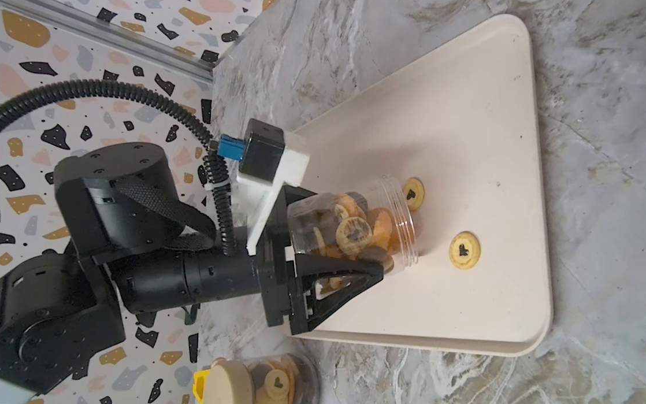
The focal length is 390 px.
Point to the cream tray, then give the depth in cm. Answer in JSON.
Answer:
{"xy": [489, 126], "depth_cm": 32.5}

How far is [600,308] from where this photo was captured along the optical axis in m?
0.234

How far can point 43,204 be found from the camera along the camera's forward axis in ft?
2.554

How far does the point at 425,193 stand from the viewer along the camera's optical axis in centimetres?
37.2

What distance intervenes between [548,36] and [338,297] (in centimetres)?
26.1

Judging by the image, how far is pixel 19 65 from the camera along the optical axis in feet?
2.609

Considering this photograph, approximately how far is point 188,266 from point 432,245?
8.25 inches

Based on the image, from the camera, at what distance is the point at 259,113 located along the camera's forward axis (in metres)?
0.713

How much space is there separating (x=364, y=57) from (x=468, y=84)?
0.573 feet

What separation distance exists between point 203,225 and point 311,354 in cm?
25.3

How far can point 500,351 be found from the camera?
0.279 meters

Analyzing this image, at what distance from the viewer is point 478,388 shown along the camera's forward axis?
299mm

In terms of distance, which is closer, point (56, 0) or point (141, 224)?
point (141, 224)

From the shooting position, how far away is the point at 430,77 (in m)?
0.391

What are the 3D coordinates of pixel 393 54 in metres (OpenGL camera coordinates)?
(0.084, 0.156, -0.447)

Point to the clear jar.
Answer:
(356,223)

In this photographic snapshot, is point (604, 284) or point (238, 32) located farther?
point (238, 32)

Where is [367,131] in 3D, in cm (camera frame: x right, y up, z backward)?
(5.5, 7.6, -45.9)

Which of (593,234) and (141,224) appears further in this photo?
(141,224)
